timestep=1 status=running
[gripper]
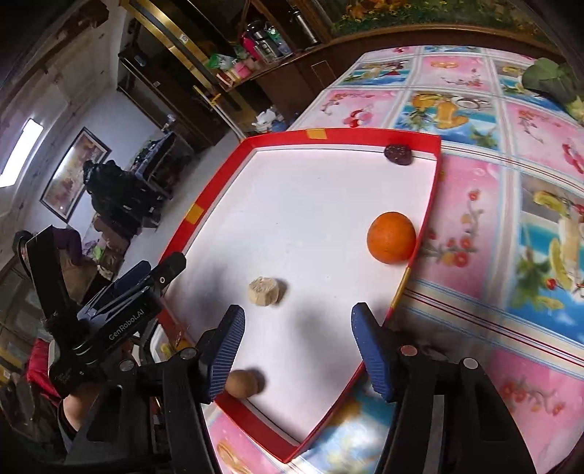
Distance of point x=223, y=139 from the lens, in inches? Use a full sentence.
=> Seen from the camera, point x=223, y=139 lies at a depth of 118.4 in.
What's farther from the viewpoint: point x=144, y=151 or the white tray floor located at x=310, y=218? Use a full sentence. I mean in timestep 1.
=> Of point x=144, y=151 and the white tray floor located at x=310, y=218, the more distant from the viewpoint is point x=144, y=151.
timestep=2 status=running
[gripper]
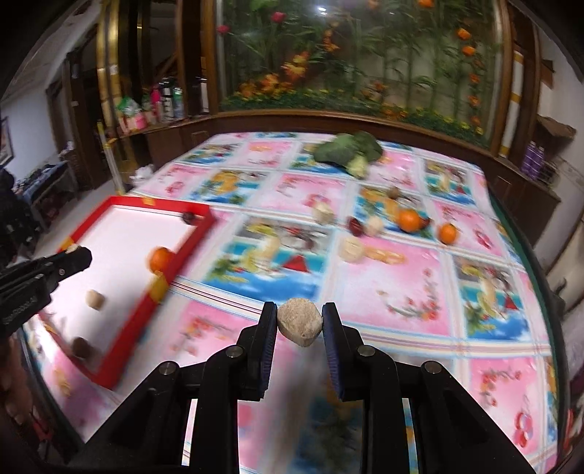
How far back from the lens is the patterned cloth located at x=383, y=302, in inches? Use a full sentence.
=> Looking through the camera, the patterned cloth located at x=383, y=302 is about 8.3 in away.
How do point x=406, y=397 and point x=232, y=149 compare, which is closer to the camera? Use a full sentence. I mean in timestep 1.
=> Checking point x=406, y=397 against point x=232, y=149, the one with less depth is point x=406, y=397.
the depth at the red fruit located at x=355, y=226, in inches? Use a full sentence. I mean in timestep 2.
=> In camera coordinates, the red fruit located at x=355, y=226 has a depth of 10.8 in.
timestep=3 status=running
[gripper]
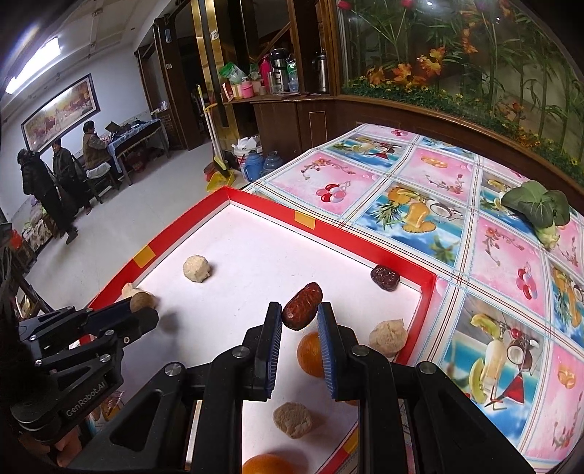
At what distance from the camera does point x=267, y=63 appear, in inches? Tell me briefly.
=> Point x=267, y=63 has a depth from the camera of 51.0 in.
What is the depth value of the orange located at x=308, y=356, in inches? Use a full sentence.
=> The camera is separated from the orange located at x=308, y=356 by 5.2 in.
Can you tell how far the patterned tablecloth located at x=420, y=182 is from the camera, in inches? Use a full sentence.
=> From the lens, the patterned tablecloth located at x=420, y=182 is about 12.2 in away.
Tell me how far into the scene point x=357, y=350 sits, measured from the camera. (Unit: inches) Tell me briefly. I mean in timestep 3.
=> Point x=357, y=350 has a depth from the camera of 3.0 in.
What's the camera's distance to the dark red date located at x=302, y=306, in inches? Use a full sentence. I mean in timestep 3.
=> The dark red date located at x=302, y=306 appears at a camera distance of 4.8 in.
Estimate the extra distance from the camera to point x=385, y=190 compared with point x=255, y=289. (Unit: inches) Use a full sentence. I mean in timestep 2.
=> Point x=385, y=190 is farther from the camera than point x=255, y=289 by 6.0 in.
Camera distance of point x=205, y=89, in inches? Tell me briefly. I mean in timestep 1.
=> Looking through the camera, point x=205, y=89 is about 64.7 in away.
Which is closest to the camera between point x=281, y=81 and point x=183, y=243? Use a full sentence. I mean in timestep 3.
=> Between point x=183, y=243 and point x=281, y=81, the nearer to the camera turns out to be point x=183, y=243.
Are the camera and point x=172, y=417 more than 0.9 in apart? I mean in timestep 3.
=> Yep
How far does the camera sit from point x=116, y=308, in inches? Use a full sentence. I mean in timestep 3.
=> From where the picture was taken, point x=116, y=308 is about 4.8 in away.
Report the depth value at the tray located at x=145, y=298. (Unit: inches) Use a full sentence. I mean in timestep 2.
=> Along the camera's viewing axis, the tray located at x=145, y=298 is 7.1 in out.
